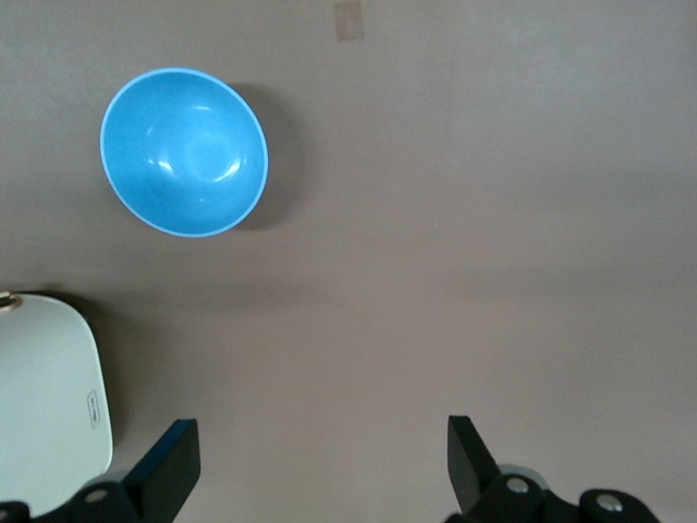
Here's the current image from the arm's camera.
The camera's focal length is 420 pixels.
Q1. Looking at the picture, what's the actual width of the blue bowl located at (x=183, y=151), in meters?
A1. Around 0.135m across.

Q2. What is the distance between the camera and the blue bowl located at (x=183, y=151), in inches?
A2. It's about 15.3in away.

